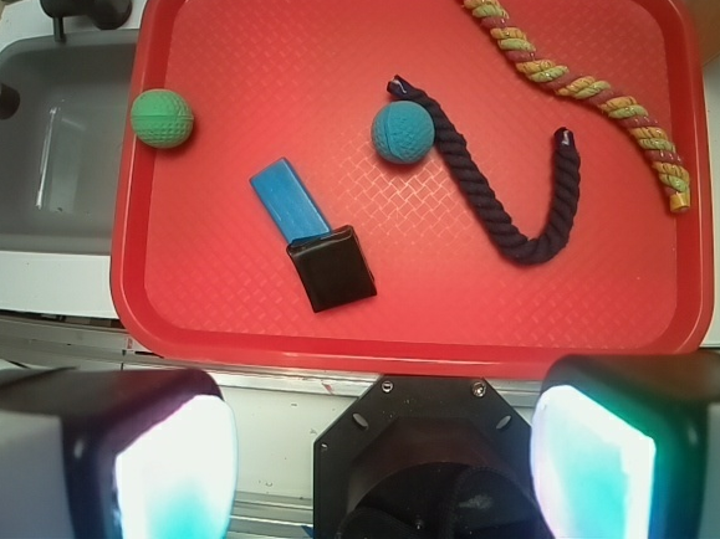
For a 0.8 in opening, is the black box at (332, 268) narrow enough? (yes/no)

no

Quick check: the blue ball at (402, 133) wider than 3 in? (yes/no)

no

From the camera, how far is the blue ball at (402, 133) (inches)? Just the number.

10.5

In the actual world, the black box at (332, 268) is how far from the flat blue block at (286, 199) (inches)? Just the number.

2.4

What's the spatial distance between the green ball at (162, 117) and the red tray at (241, 19) (inches)? Just the number.

4.2

Estimate the distance between the camera and the black box at (332, 268). In inches, please. Just the number.

10.4

